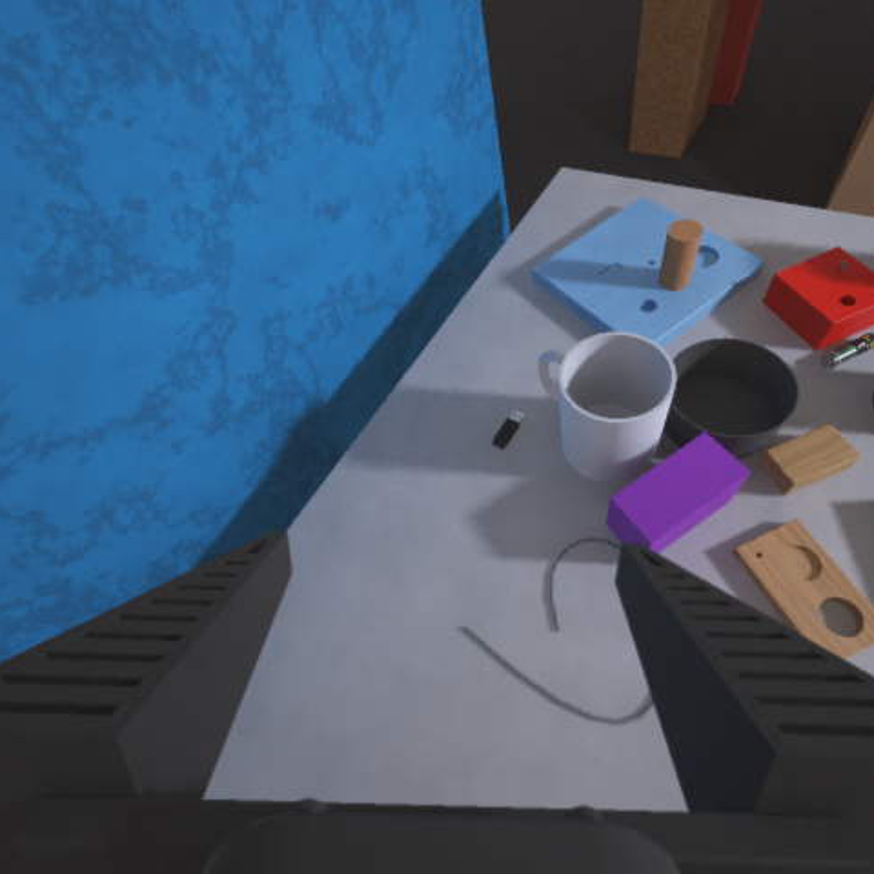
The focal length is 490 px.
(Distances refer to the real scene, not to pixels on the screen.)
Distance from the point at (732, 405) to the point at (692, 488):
14 cm
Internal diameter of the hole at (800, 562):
3 cm
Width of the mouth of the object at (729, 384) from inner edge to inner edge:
10 cm
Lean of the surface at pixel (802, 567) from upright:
89 deg
